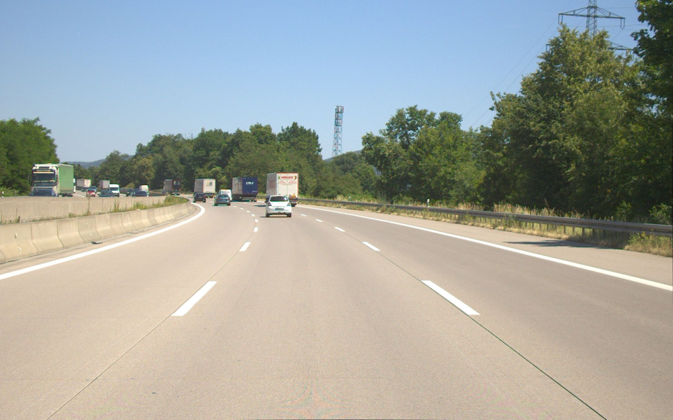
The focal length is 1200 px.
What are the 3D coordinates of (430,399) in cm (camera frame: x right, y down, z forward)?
(72, 145, 904)

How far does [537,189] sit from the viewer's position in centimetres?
6545

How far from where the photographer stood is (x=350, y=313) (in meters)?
15.5

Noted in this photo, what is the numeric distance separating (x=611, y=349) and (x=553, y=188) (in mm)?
51298

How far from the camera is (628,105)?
55.1 metres

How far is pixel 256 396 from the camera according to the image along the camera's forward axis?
9206 millimetres

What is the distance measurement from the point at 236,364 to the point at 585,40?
2183 inches

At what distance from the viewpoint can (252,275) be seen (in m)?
22.6

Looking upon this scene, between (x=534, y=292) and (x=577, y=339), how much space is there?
6114mm

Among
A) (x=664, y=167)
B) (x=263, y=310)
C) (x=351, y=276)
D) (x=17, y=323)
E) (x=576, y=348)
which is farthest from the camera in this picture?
(x=664, y=167)

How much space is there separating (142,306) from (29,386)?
6.88 meters

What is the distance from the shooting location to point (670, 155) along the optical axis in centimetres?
4526

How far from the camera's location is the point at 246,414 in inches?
329

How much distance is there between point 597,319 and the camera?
1481cm

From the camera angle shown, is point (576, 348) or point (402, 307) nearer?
point (576, 348)

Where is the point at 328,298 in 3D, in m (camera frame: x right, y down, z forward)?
(-0.09, 1.36, 17.83)

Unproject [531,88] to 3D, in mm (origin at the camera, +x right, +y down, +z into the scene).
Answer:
(10858, -6440, 66140)

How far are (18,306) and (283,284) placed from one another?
5.12 m

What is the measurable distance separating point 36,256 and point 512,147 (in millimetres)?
52072

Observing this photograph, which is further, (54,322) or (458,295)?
(458,295)

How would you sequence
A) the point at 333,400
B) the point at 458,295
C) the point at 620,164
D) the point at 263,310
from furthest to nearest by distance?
the point at 620,164 → the point at 458,295 → the point at 263,310 → the point at 333,400

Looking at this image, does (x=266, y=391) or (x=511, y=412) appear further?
(x=266, y=391)

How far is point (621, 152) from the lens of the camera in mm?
53242
